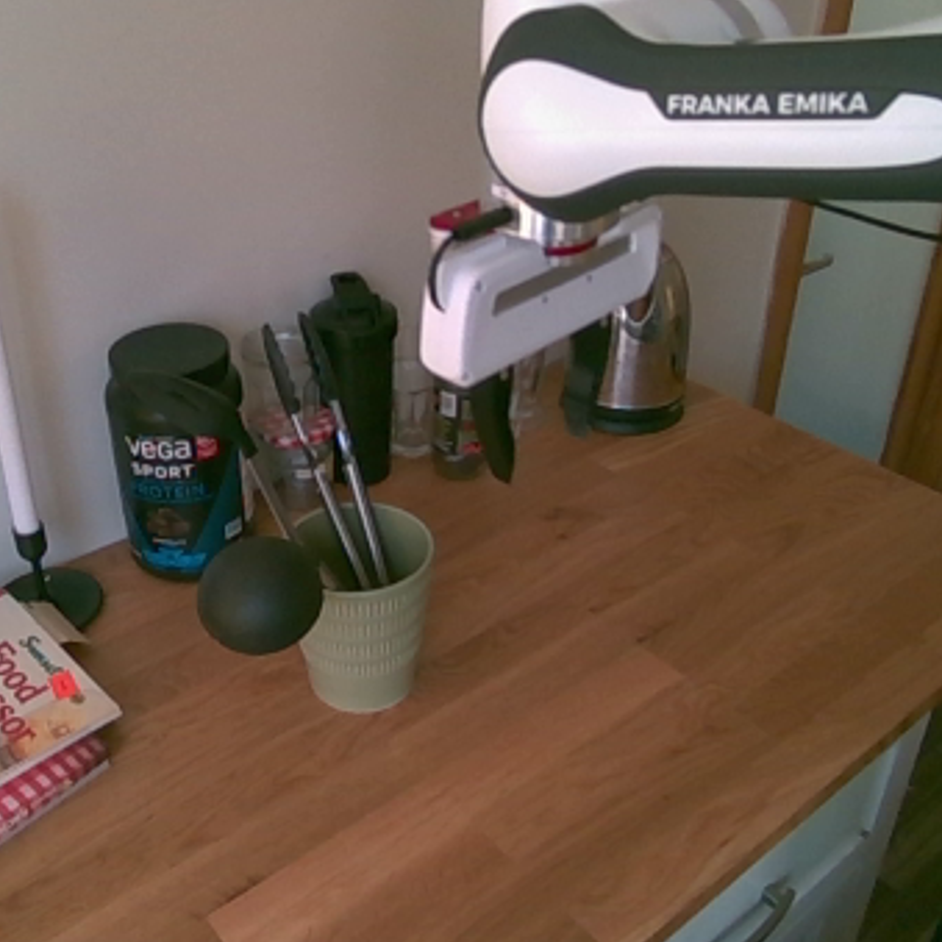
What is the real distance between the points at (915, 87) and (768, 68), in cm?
5.6
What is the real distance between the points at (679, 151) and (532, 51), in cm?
8.4
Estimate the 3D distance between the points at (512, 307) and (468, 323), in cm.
3.9
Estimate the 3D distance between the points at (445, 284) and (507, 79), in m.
0.16
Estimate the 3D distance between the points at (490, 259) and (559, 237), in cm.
4.5
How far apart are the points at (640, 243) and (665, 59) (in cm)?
28.0
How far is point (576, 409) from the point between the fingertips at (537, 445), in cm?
3.9
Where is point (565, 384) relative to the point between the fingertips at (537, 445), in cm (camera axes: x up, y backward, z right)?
4.4, -0.6, 2.1
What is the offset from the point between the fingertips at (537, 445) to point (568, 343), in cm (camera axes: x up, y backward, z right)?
7.2, 1.2, 2.0
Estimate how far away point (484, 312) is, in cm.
65.8
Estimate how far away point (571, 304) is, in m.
0.71
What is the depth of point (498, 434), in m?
0.73
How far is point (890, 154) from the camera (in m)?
0.42
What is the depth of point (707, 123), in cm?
45.7
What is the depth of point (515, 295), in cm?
67.4
